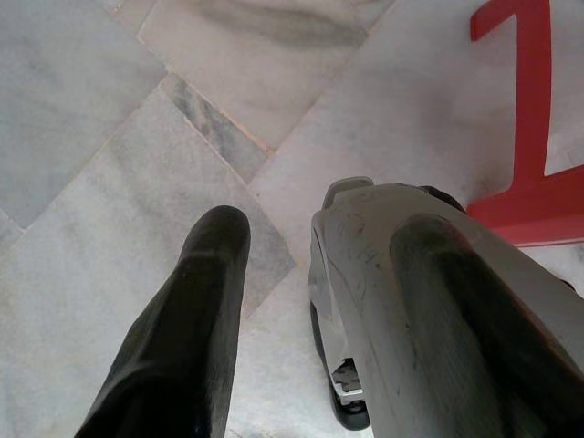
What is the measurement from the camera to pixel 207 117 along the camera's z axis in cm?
55.1

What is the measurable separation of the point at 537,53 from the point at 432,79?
0.494 feet

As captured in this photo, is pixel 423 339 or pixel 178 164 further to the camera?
pixel 178 164

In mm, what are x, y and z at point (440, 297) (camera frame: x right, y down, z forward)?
(29, 15, 74)

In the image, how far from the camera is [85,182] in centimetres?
55.9

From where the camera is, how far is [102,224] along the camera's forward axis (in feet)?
1.824

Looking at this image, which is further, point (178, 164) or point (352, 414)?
point (178, 164)

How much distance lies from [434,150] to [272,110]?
0.241m

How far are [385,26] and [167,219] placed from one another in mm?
427

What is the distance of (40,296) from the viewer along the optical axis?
0.557 m

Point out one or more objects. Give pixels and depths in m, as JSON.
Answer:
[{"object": "red stool leg", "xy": [537, 137], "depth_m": 0.397}]

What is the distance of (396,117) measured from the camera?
53.7 centimetres

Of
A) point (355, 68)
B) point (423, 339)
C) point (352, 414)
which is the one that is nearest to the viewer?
point (423, 339)

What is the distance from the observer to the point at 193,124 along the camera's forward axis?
1.810ft

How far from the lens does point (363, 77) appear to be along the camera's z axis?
541 millimetres

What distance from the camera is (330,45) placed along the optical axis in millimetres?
545

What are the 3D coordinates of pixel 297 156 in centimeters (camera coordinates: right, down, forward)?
(0.4, -9.2, 54.2)

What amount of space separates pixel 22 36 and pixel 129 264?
0.386 metres
